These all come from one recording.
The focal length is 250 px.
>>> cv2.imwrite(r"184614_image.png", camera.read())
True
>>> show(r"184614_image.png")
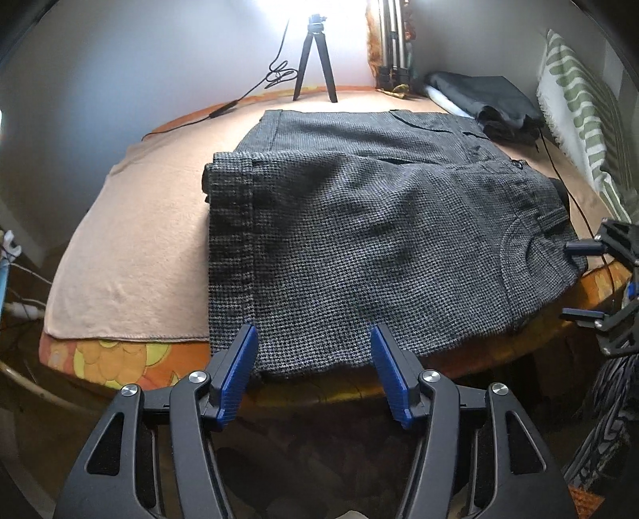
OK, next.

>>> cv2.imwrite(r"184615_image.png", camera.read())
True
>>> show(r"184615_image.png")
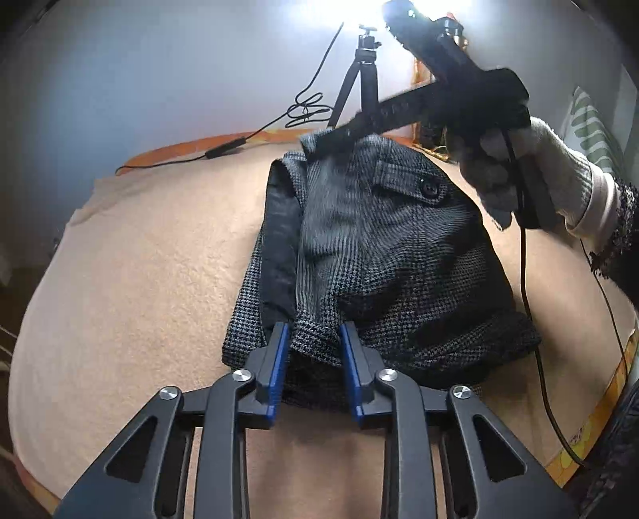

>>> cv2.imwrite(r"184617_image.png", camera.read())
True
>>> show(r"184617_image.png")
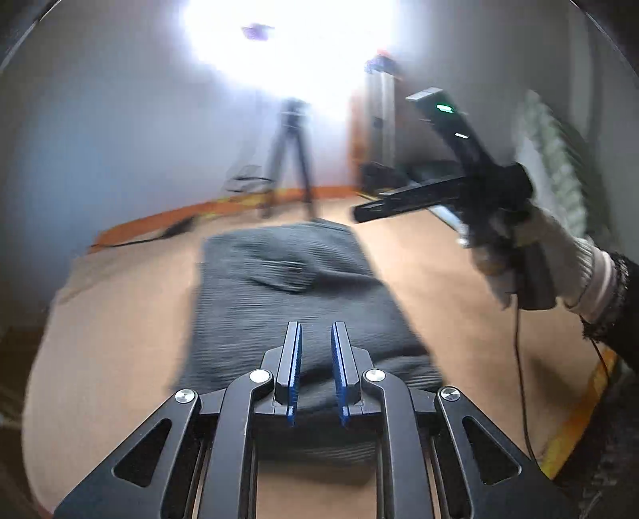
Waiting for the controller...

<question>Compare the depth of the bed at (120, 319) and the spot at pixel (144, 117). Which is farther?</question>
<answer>spot at pixel (144, 117)</answer>
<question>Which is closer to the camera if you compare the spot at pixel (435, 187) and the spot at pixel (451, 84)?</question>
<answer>spot at pixel (435, 187)</answer>
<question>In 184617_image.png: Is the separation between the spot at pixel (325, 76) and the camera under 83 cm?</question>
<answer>yes</answer>
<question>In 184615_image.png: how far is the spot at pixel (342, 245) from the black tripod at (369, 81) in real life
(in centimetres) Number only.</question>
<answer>29.6</answer>
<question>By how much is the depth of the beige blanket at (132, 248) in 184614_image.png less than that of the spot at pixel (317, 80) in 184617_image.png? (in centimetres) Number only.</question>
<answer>13.1</answer>
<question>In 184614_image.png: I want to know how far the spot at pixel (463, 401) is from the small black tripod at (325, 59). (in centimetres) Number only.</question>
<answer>53.1</answer>
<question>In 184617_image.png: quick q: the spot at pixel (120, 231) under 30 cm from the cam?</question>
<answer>no</answer>
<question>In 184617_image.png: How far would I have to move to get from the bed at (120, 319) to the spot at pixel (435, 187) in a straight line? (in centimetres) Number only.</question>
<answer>35.8</answer>
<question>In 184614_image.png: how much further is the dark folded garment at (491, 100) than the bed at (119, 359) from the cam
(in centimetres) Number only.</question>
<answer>19.0</answer>
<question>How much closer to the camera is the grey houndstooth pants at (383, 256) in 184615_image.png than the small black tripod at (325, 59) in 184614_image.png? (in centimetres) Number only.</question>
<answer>22.1</answer>
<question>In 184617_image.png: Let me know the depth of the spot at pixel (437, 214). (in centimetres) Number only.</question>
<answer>42.4</answer>
